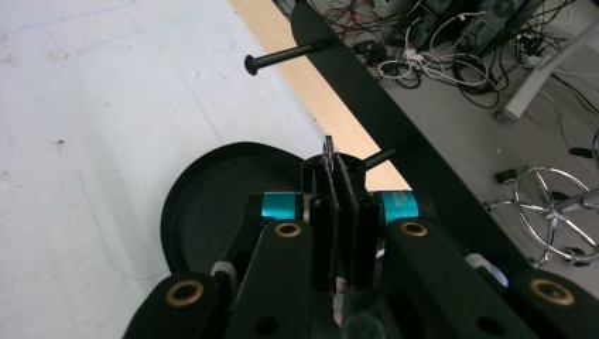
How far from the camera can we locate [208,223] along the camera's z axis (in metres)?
0.286

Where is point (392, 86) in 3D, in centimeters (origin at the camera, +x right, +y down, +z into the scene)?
(39.9, -35.6, 132.8)

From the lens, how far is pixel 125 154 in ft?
1.001

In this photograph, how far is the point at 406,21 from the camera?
1.388 metres

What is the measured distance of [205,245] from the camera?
277mm

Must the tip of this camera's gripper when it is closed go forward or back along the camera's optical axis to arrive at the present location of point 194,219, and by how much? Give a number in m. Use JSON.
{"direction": "forward", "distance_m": 0.173}

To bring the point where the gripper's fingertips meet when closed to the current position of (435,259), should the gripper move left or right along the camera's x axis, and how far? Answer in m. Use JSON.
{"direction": "right", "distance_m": 0.018}

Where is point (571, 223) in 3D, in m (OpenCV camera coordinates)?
(0.925, 0.187, 1.037)

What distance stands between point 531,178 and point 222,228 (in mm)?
1331

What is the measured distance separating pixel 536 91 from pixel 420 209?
65.74 inches

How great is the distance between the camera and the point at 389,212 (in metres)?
0.083

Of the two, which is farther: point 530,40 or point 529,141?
point 530,40

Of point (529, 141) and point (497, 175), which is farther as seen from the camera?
point (529, 141)

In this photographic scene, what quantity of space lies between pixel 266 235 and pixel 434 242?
36mm

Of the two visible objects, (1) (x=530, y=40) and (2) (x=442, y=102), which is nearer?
(2) (x=442, y=102)

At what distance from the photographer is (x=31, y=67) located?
0.332 m

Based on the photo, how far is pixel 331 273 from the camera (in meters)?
0.085

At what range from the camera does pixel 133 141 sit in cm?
31.2

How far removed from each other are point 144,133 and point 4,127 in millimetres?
128

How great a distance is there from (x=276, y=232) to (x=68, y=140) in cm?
32.5

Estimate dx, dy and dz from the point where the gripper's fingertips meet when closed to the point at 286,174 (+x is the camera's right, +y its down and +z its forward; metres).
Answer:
(-0.023, -0.001, 0.205)

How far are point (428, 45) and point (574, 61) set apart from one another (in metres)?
0.874

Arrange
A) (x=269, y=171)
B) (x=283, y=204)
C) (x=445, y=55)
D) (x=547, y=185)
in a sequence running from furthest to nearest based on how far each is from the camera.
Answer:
(x=445, y=55), (x=547, y=185), (x=269, y=171), (x=283, y=204)

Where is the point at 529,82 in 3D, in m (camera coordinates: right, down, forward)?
(1.035, -0.390, 1.375)

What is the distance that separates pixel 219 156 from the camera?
0.297 metres

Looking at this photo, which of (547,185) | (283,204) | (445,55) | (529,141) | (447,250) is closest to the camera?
(447,250)

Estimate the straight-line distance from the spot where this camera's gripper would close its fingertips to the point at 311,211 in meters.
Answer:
0.031
